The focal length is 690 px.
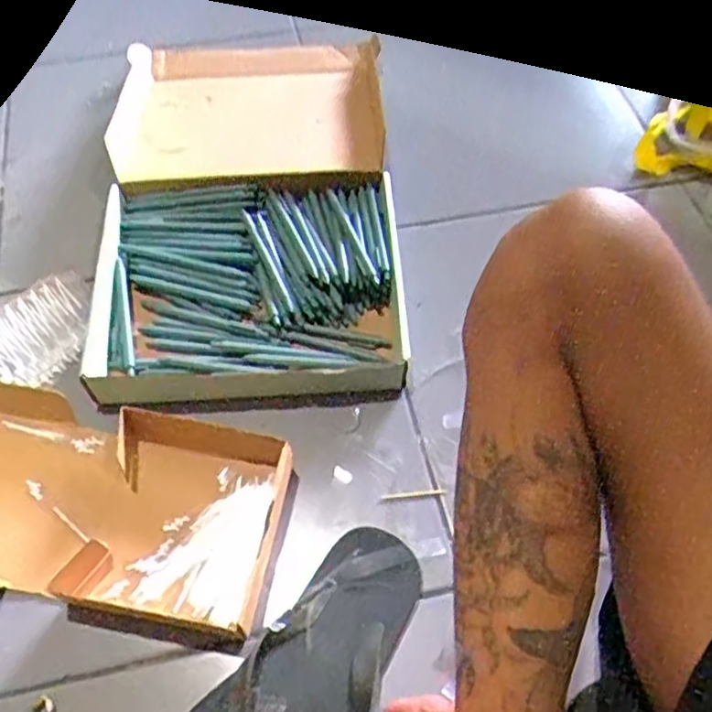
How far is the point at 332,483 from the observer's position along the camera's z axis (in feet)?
2.014

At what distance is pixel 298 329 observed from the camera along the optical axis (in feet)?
2.234

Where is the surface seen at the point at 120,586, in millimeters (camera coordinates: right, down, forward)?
(-196, 192, 572)

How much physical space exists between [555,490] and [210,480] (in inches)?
13.00

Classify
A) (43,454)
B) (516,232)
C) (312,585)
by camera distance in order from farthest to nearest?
(43,454) > (312,585) > (516,232)

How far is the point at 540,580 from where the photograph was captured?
0.394m

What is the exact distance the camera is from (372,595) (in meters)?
0.564

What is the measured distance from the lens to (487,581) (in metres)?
0.413

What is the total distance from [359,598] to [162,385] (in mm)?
267

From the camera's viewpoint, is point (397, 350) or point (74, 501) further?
point (397, 350)

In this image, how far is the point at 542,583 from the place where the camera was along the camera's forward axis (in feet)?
1.292

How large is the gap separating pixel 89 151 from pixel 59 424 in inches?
12.92

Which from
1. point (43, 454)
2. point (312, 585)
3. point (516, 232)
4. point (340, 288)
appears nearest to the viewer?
point (516, 232)

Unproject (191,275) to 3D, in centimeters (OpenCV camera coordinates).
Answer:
(-16.9, -8.3, 70.8)

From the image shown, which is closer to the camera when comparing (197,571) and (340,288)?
(197,571)

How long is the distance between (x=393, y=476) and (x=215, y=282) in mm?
268

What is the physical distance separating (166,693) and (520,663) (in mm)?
292

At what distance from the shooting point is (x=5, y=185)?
797 mm

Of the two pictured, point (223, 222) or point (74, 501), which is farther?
point (223, 222)

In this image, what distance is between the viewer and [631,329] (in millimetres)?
497

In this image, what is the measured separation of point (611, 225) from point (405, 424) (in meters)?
0.302

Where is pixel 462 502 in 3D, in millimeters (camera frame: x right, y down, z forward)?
(67, 92, 432)

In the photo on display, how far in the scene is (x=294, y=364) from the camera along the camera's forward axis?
25.86 inches
